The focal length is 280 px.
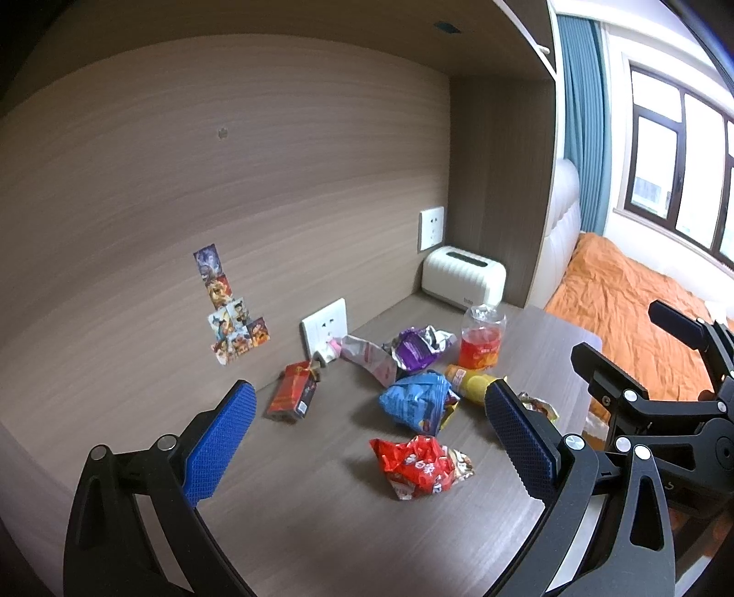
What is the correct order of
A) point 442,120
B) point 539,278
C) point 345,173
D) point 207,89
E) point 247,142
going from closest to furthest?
point 207,89, point 247,142, point 345,173, point 442,120, point 539,278

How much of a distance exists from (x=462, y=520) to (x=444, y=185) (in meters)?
0.61

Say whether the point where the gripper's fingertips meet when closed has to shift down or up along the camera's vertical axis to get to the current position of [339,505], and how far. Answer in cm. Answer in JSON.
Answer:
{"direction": "down", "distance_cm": 19.6}

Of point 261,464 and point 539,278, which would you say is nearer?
point 261,464

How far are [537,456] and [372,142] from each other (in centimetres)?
44.4

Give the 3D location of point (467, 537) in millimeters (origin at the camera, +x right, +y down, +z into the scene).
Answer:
(113, 256, 221)

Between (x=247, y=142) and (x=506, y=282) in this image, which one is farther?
(x=506, y=282)

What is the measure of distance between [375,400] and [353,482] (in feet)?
0.44

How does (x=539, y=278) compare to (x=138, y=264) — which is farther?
(x=539, y=278)

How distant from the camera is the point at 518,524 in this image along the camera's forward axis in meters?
0.22

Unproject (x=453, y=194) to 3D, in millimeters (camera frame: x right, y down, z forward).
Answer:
(200, -257, 585)

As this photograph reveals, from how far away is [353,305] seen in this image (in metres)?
0.51

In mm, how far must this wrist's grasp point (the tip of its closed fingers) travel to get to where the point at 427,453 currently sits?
202

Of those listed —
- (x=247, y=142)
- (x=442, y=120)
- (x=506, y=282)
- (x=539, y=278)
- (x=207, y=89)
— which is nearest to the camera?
(x=207, y=89)

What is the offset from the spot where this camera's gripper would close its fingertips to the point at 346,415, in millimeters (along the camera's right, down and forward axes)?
(-28, 119, 253)

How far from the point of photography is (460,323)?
54.7 cm

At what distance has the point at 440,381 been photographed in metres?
0.32

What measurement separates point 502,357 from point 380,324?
24.1 cm

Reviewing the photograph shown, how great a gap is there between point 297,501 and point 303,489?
0.059ft

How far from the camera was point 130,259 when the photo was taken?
0.22 metres

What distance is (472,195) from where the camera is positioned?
1.817 ft

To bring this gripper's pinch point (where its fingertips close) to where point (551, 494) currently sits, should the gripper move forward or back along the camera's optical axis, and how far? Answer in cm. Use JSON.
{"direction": "back", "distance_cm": 7.6}

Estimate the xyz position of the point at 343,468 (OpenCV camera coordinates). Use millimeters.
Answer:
(-28, 201, 313)

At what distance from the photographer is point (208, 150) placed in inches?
9.28

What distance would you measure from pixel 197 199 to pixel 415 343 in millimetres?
327

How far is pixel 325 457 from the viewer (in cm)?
32.6

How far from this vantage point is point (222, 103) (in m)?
0.22
